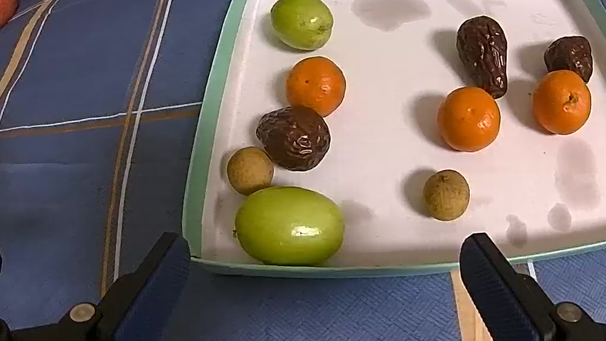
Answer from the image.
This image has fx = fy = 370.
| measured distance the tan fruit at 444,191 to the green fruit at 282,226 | 7.8 cm |
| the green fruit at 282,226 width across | 4.9 cm |
